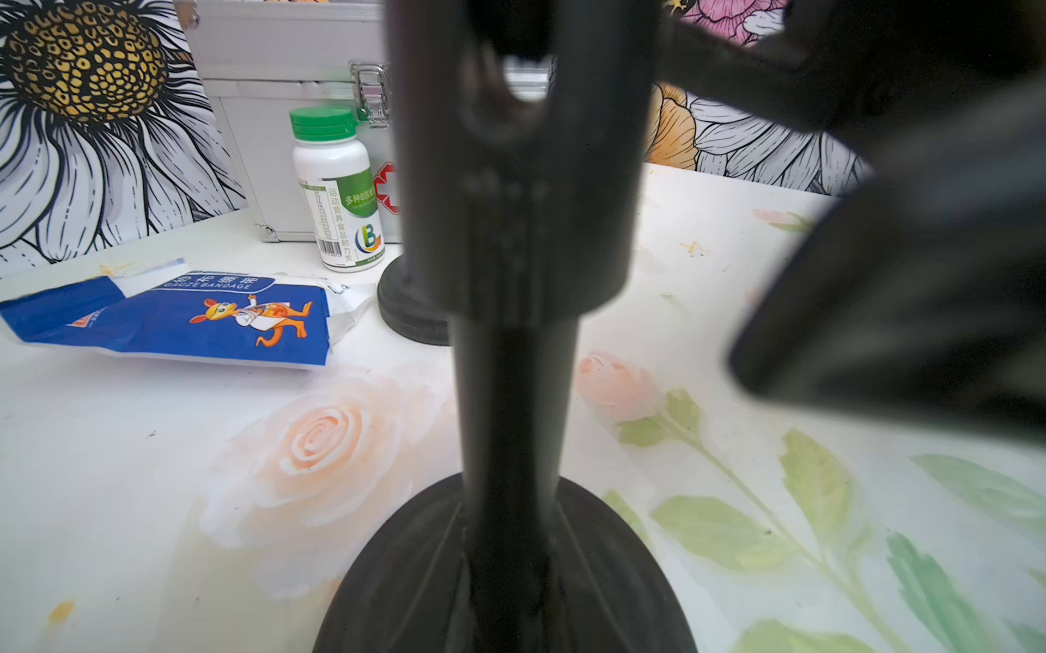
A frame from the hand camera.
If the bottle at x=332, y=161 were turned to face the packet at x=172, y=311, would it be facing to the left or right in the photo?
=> left
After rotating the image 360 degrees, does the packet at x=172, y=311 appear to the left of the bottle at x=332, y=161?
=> yes
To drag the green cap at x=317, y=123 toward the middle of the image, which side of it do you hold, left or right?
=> right
